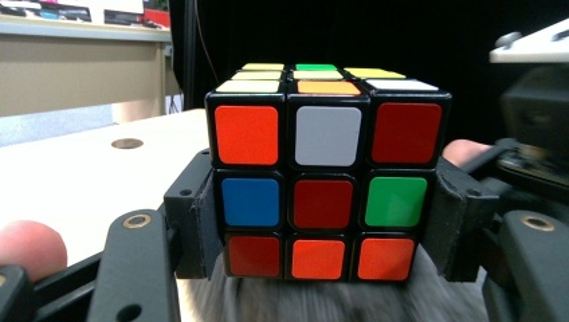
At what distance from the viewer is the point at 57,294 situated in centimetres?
6.3

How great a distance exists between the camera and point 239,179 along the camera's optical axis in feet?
0.280

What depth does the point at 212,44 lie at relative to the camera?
143.7 centimetres

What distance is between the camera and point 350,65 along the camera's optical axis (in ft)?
3.801

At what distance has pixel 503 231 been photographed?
0.217ft

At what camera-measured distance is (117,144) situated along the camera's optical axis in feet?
1.547

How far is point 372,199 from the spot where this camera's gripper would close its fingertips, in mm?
32

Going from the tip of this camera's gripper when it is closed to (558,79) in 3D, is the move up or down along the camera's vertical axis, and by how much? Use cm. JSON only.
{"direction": "up", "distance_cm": 3.5}

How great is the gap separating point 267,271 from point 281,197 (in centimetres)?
2.8

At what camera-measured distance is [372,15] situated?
3.525 feet

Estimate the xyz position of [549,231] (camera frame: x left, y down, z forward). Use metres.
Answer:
(-0.058, 0.015, 0.063)

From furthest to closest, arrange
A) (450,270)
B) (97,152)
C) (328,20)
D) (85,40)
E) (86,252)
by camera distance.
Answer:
1. (85,40)
2. (328,20)
3. (97,152)
4. (86,252)
5. (450,270)

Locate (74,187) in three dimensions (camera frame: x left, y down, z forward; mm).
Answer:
(254, 32, 351)

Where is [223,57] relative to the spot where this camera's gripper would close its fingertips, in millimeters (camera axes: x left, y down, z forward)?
(318, -530, 1365)

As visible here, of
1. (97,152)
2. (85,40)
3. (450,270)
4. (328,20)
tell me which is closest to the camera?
(450,270)

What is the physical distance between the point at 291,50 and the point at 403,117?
50.32 inches

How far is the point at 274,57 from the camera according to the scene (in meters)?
1.317

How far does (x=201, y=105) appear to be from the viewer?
156.0 cm

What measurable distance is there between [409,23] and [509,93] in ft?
3.423

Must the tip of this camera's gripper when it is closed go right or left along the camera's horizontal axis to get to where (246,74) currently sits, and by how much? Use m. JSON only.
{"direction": "left", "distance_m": 0.024}

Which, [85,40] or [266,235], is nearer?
[266,235]

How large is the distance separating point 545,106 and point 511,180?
3.5cm

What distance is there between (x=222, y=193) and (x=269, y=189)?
1.4 centimetres

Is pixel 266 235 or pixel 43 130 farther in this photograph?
pixel 43 130

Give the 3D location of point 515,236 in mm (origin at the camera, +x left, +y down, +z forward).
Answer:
(-50, 16, 62)

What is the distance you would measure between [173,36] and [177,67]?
0.503 ft

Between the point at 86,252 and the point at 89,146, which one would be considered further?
the point at 89,146
